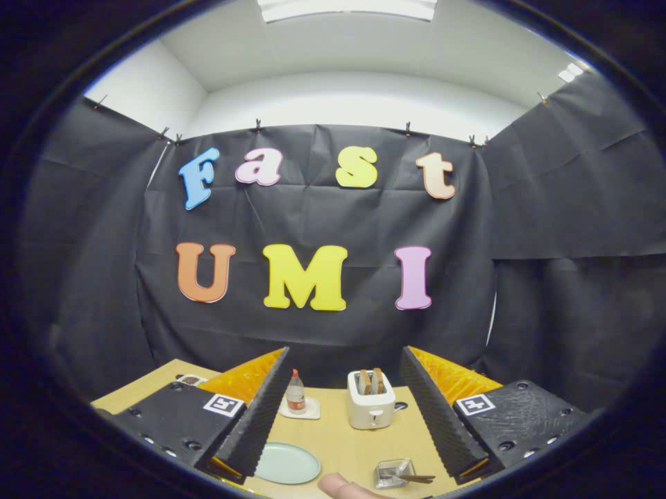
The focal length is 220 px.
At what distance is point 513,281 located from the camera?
71.3 centimetres

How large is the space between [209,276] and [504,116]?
223.7 cm

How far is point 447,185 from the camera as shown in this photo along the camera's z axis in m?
0.94

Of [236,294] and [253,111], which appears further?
[253,111]

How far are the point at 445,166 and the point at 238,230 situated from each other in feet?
3.45

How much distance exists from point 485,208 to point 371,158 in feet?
2.02

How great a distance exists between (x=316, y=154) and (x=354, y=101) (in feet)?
1.71

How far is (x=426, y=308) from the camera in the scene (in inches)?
34.91

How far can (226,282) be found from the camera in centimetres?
89.8

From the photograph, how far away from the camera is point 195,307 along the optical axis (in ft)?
2.86

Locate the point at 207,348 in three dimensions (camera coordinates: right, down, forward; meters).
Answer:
(-0.619, 0.534, 0.844)

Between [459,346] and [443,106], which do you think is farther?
[443,106]

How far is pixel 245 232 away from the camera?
930 millimetres

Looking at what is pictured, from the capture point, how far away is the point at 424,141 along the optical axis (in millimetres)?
979

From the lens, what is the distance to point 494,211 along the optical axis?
0.85 metres

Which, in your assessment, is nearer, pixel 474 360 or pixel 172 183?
pixel 474 360

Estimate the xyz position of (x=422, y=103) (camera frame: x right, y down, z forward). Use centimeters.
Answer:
(52.6, -105.3, 100.9)
